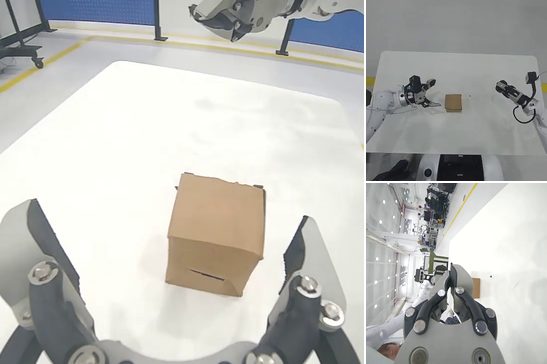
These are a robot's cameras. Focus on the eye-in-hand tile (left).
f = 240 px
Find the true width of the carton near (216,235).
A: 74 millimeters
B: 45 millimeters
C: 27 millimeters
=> A
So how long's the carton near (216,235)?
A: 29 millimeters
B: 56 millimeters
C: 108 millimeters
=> C
